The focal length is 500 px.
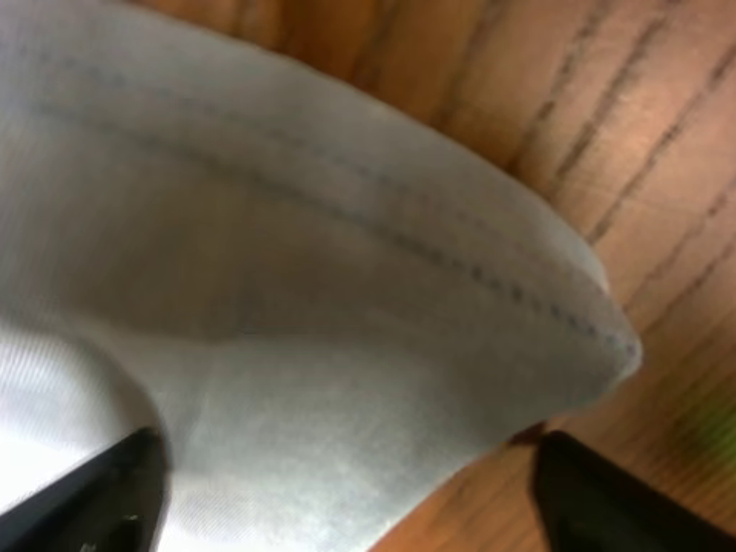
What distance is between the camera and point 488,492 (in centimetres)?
11.2

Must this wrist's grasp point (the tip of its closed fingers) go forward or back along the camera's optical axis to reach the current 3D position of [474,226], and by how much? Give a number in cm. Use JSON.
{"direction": "back", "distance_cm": 2.1}

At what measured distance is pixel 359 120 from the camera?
0.067m

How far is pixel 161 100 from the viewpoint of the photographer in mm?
65

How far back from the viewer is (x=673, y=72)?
6.5 centimetres

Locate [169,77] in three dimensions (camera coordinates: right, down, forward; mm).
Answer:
(-26, -26, 63)

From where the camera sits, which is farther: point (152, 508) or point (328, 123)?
point (152, 508)

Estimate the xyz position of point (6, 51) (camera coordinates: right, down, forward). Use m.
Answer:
(-0.046, -0.029, 0.061)

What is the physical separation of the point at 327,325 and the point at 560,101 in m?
0.048

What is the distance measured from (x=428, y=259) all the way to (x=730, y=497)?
0.316 ft

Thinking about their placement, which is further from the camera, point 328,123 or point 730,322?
point 730,322

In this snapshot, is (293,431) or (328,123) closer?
(328,123)

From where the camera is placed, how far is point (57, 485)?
2.64 inches

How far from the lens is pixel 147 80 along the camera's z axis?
6.3 cm

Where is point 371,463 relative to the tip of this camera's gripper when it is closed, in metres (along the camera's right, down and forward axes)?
(0.004, 0.004, 0.008)

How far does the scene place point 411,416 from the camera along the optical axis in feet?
0.311

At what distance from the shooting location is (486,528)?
0.392 feet

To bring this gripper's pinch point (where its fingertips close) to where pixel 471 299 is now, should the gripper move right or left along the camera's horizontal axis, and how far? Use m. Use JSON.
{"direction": "right", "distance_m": 0.020}

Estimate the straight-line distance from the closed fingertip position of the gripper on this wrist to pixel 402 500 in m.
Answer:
0.023

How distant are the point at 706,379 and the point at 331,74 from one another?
87 mm

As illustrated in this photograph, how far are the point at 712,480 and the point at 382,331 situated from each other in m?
0.085

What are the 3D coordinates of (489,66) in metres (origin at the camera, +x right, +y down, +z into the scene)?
(0.016, -0.027, 0.064)

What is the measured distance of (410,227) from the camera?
0.241 feet
